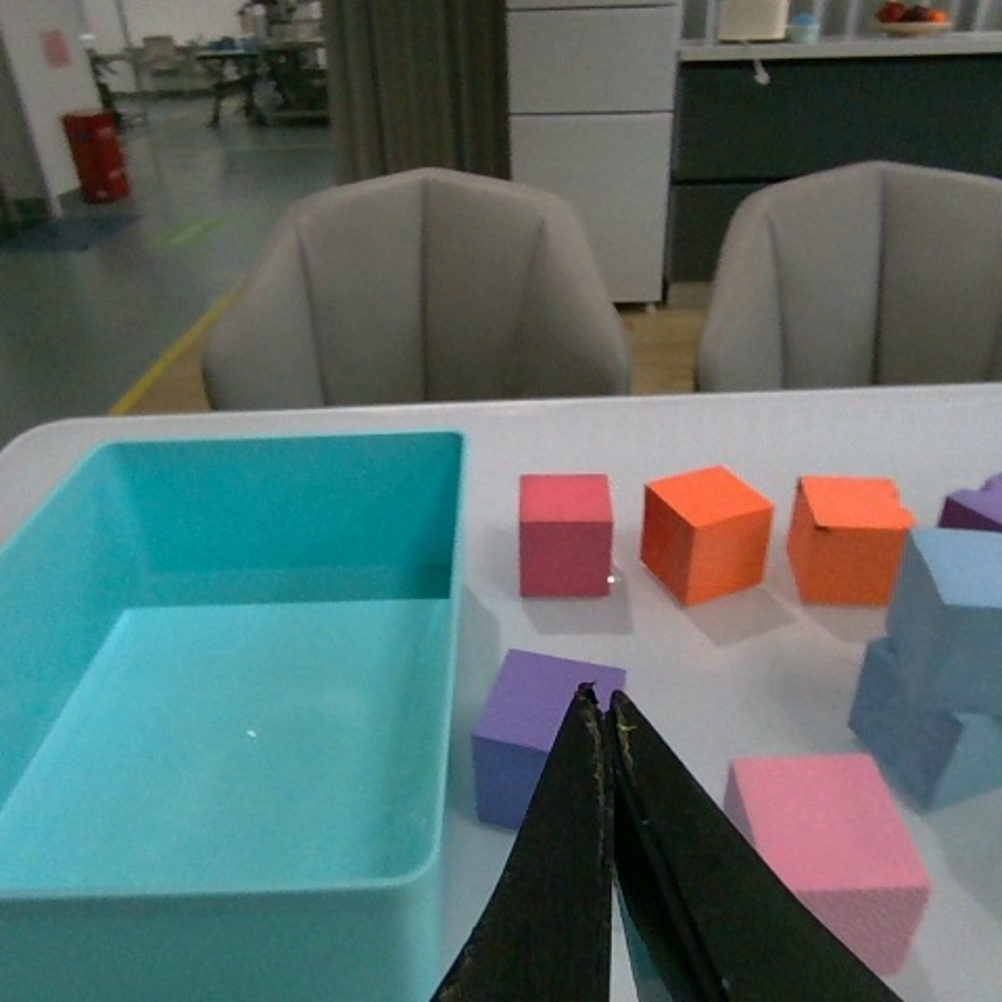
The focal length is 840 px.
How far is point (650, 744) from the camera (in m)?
0.09
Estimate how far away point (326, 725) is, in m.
0.45
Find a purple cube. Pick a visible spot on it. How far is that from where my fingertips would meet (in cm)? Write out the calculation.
Where the fingertips would meet: pixel (575, 688), depth ≈ 10.2 cm
Purple cube: pixel (537, 731), depth ≈ 36.1 cm
Ahead = object depth - fingertip depth = 36.1 - 10.2 = 25.9 cm
Right of the fingertips ≈ 0.6 cm
Down from the fingertips ≈ 7.3 cm
Straight-line distance = √(ahead² + right² + down²) = √(25.9² + 0.6² + 7.3²) = 26.9 cm
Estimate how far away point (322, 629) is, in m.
0.52
